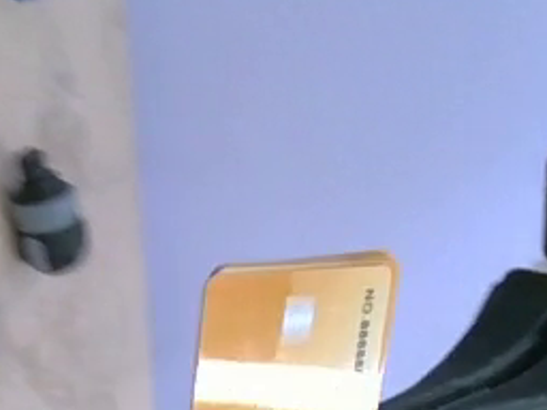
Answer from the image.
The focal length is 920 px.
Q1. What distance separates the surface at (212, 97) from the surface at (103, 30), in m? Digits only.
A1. 0.107

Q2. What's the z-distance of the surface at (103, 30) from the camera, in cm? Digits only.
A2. 65.8

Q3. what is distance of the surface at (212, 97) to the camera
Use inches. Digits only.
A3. 28.5

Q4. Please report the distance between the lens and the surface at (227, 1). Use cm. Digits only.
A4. 72.1

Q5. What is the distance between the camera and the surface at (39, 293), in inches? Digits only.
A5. 20.5

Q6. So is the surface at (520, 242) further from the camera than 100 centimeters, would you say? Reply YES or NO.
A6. NO

